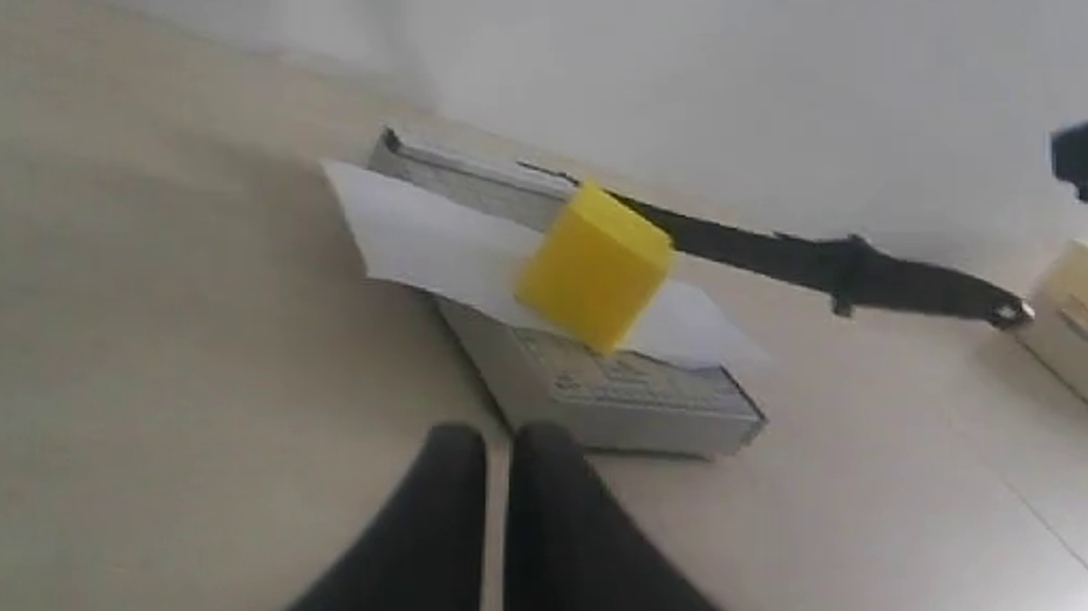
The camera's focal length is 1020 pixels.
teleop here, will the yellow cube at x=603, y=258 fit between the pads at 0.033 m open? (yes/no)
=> no
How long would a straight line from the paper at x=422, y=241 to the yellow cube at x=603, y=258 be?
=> ~0.098 m
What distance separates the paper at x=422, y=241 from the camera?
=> ~0.553 m
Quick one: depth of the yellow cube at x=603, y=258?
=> ~0.543 m
